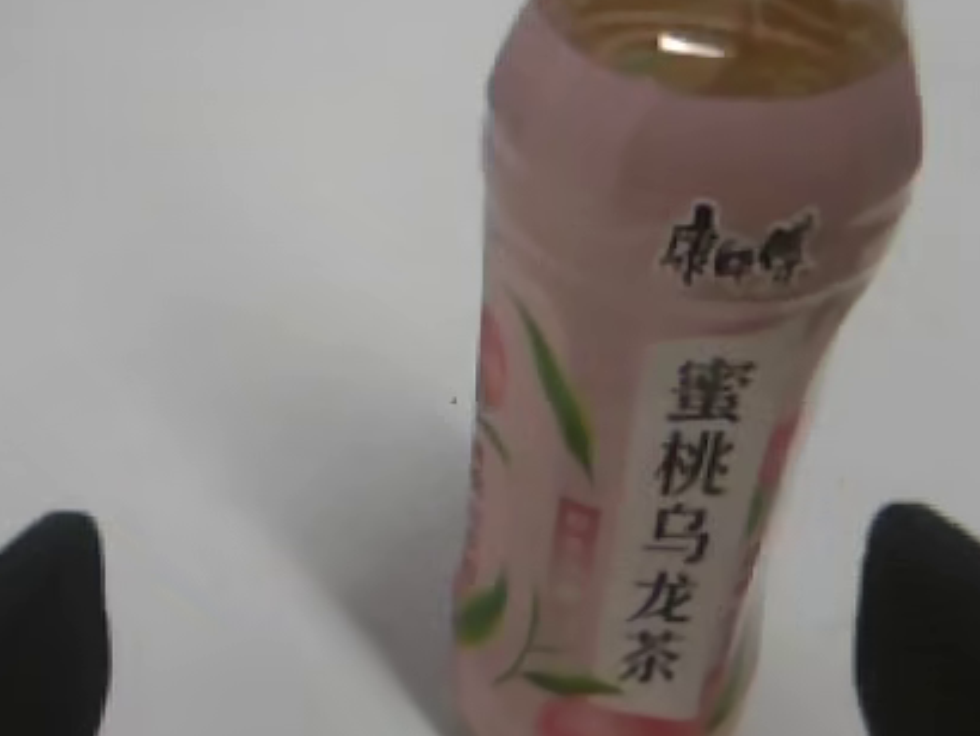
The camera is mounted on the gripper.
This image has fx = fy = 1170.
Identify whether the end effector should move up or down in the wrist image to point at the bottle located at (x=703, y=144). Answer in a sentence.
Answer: To line up on the bottle located at (x=703, y=144), the camera view shows the gripper should go up.
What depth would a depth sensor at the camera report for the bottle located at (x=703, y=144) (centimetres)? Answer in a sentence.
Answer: The camera is separated from the bottle located at (x=703, y=144) by 14.7 centimeters.
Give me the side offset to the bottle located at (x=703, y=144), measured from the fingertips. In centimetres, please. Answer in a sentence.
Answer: The sideways correction needed to align the end effector with the bottle located at (x=703, y=144) is 2.8 centimeters to the right.
